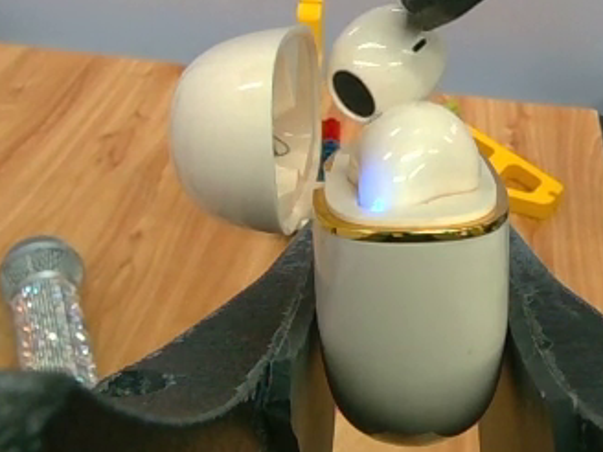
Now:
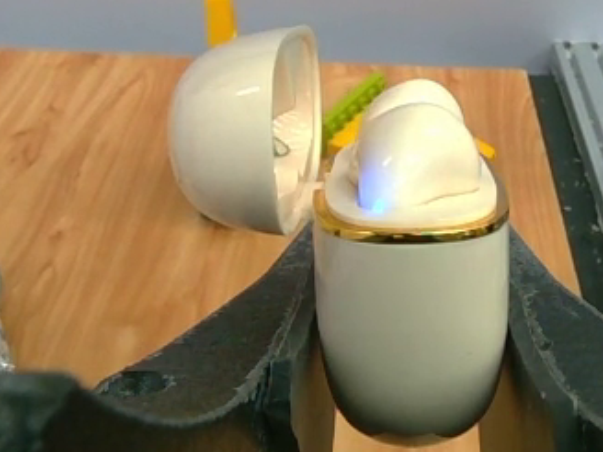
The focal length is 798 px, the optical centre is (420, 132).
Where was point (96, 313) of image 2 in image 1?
[170, 312]
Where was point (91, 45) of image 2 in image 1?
[176, 57]
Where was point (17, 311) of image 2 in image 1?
[97, 303]
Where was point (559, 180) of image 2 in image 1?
out of view
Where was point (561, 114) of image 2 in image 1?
out of view
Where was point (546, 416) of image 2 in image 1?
on the gripper
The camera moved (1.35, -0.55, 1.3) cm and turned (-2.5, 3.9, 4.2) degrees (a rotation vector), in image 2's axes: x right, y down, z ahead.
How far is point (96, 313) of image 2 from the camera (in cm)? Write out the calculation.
In image 1: (170, 312)
Lens distortion: small
Without the rotation = (170, 312) rotated by (2.5, -3.9, -4.2) degrees = (125, 300)
Parallax in x = 125 − 96 = 29 px
Pixels from centre = 125 − 420 = -295 px
Depth = (focal length × move right − pixels from centre × move ahead) / parallax = (798 × 1.35 − (-295) × 1.3) / 29 = (1077.3 − (-383.5)) / 29 = 1460.8 / 29 = 50.4 cm
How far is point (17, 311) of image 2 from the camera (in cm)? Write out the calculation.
In image 1: (97, 303)
Lens distortion: small
Without the rotation = (97, 303) rotated by (2.5, -3.9, -4.2) degrees = (48, 297)
Parallax in x = 48 − 17 = 31 px
Pixels from centre = 48 − 420 = -372 px
Depth = (focal length × move right − pixels from centre × move ahead) / parallax = (798 × 1.35 − (-372) × 1.3) / 31 = (1077.3 − (-483.6)) / 31 = 1560.9 / 31 = 50.4 cm
